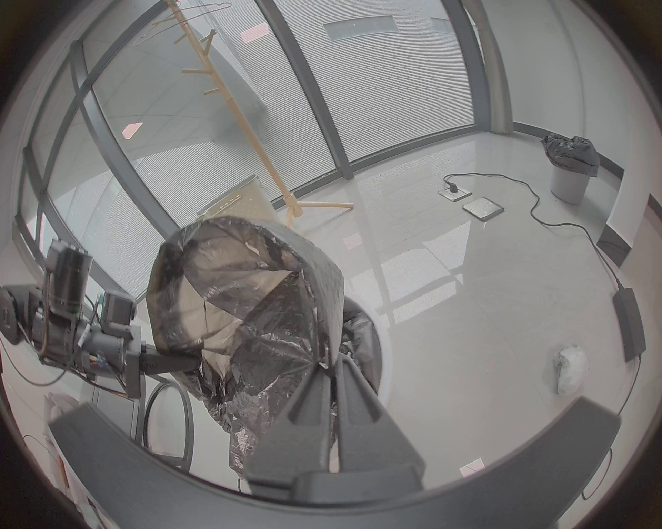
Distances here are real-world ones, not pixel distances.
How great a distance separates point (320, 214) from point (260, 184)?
1.184 ft

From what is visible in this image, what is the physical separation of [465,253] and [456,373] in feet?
1.148

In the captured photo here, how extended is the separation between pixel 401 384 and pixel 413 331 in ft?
0.412

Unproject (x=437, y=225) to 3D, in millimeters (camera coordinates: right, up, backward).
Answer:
(392, 144, -590)

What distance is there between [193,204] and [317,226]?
1.104 meters

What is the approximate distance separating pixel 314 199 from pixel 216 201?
622mm

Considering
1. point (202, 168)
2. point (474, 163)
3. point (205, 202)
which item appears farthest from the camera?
point (205, 202)

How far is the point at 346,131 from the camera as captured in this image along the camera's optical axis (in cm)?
108.1

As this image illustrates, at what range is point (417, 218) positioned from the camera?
656 mm

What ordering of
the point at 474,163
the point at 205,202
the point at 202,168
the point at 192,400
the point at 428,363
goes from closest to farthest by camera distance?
the point at 428,363 < the point at 192,400 < the point at 474,163 < the point at 202,168 < the point at 205,202

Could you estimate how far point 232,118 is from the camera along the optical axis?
35.00 inches

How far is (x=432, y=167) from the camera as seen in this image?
35.46 inches

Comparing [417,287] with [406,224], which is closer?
[417,287]

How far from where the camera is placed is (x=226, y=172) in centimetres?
110.5

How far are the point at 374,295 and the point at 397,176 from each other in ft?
2.697

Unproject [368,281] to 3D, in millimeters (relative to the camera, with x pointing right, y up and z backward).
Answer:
(118, -54, -550)

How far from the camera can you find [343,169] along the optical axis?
1157 mm

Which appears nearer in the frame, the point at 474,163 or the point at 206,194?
the point at 474,163

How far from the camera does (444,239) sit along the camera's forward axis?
21.13 inches

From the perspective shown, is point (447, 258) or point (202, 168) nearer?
point (447, 258)

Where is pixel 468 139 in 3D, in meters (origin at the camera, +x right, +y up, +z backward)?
(1.119, 1.013, -1.036)

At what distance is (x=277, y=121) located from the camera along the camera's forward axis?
3.197 ft

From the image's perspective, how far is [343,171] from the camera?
3.835 feet
